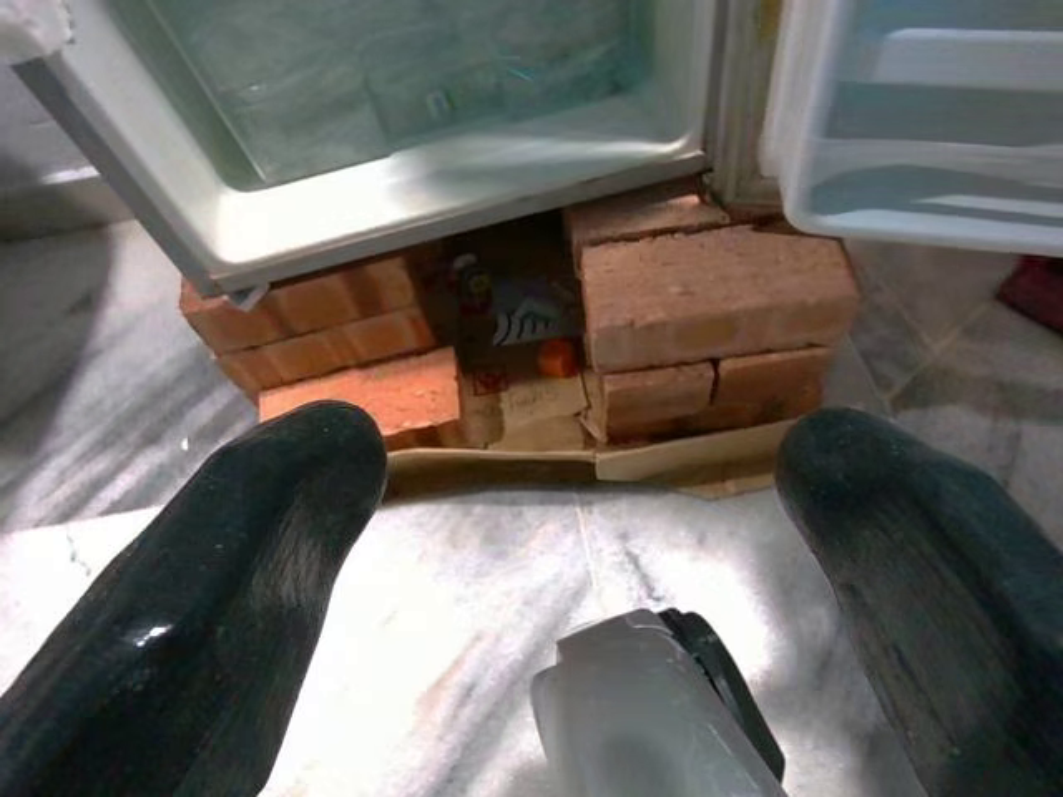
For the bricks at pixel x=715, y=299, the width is 0.108 m.
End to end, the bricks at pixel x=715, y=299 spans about 0.210 m.
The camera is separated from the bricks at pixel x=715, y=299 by 0.531 m.
